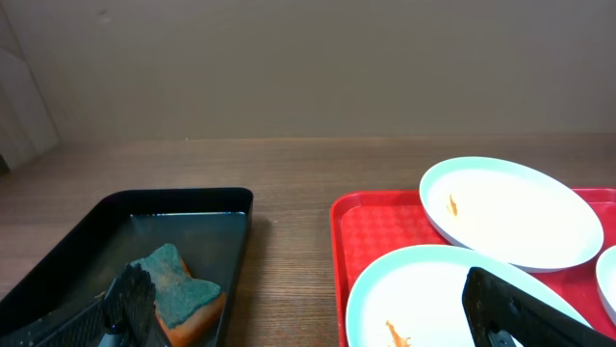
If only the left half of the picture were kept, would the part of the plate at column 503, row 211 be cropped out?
yes
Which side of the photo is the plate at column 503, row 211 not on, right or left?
left
